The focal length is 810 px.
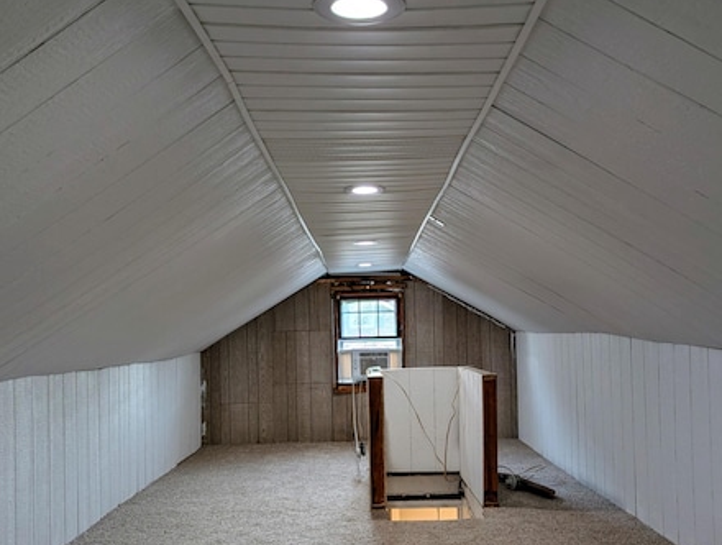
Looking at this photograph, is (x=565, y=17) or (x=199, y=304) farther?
(x=199, y=304)

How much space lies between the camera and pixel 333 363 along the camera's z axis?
11.0 m

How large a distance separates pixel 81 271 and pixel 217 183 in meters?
0.74

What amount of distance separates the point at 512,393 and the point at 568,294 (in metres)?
5.34

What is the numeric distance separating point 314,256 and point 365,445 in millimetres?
2907

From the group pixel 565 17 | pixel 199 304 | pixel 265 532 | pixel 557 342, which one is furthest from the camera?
pixel 557 342

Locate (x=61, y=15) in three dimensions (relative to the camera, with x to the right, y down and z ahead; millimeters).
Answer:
(-684, -585, 1903)

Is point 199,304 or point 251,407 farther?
point 251,407

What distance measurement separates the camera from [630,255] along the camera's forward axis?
3.82 meters

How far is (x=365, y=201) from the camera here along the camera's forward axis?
5.35 m

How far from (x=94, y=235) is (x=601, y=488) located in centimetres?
510

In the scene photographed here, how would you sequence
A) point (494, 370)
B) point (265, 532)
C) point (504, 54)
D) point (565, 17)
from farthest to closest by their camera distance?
1. point (494, 370)
2. point (265, 532)
3. point (504, 54)
4. point (565, 17)

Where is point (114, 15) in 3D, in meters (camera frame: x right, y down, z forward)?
(-0.61, -0.63, 2.06)

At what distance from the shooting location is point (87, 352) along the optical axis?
5.47 m

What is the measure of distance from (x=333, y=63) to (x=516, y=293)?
4789 millimetres

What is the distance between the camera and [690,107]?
222cm

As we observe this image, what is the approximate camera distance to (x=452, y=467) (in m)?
7.85

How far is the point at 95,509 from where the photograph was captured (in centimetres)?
614

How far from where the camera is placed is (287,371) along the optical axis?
432 inches

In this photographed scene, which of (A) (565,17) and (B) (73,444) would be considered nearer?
(A) (565,17)

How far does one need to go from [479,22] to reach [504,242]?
2974 millimetres

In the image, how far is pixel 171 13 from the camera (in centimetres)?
225

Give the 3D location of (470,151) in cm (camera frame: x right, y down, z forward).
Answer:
(52, -57, 393)
